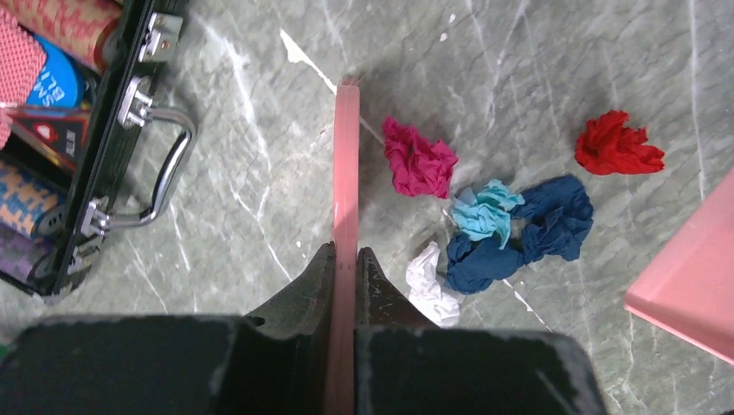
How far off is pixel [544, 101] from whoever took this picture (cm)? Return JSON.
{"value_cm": 22}
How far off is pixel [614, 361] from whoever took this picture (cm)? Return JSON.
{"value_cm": 29}
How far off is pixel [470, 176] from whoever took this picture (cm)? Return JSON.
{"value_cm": 25}
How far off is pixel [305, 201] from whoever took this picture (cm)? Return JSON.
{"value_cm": 27}
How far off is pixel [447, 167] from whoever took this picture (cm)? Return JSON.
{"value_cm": 23}
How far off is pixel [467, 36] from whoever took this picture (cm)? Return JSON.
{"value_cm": 22}
